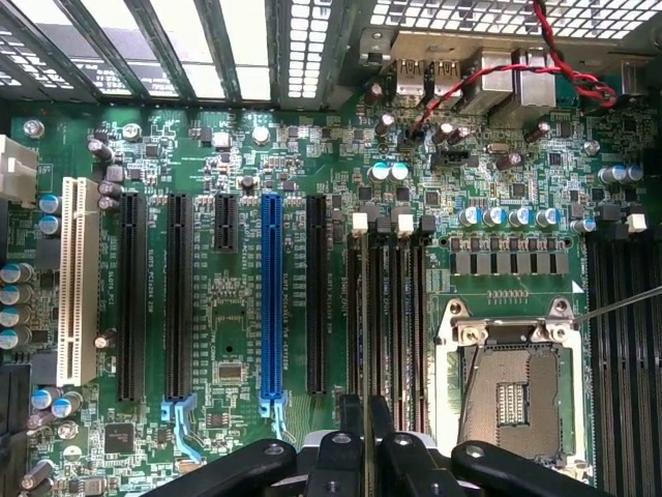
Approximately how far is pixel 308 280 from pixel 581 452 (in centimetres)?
16.2

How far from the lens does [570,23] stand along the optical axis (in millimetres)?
163

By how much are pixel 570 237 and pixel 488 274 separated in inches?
1.95

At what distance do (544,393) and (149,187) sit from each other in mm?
214

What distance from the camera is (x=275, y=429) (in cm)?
17.2

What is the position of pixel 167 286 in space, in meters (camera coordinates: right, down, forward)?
(-0.073, 0.015, 0.182)

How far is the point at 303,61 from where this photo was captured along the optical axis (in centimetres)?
15.3

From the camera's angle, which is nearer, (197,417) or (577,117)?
(197,417)

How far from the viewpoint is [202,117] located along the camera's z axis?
190 mm

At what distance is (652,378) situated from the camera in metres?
0.206

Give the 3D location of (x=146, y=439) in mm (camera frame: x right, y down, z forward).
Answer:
(-82, 83, 179)

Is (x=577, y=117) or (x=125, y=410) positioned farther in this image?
(x=577, y=117)

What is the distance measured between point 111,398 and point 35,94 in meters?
0.137

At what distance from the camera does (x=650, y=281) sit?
0.680 feet

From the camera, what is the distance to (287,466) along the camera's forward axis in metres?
0.097

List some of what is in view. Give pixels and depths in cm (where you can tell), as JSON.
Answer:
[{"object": "white latches", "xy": [405, 222], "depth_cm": 17.9}, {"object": "ram", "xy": [367, 446]}, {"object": "open processor socket", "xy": [515, 388], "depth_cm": 19.9}]

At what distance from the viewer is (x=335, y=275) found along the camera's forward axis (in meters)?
0.192
